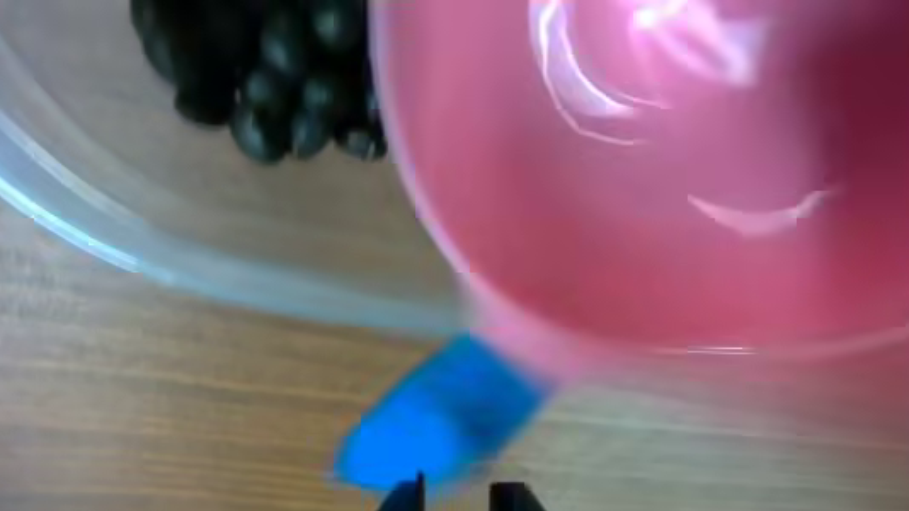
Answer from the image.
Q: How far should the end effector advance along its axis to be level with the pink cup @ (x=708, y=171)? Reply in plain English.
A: Measured along the approach axis, the fingertips are short of the pink cup @ (x=708, y=171) by 81 mm.
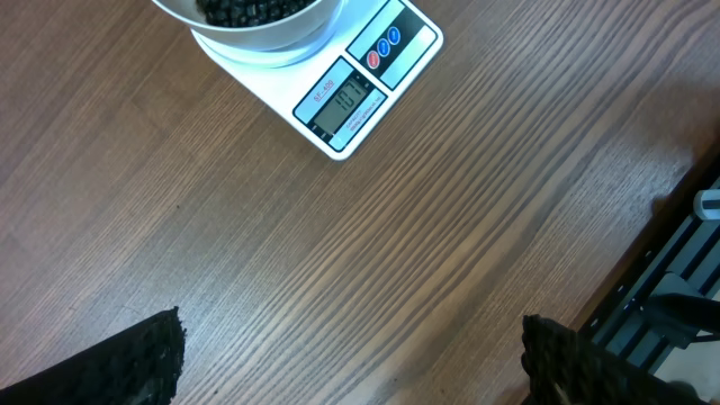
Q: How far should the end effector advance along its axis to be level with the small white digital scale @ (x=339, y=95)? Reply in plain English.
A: Measured along the approach axis, the fingertips are short of the small white digital scale @ (x=339, y=95) by 256 mm.
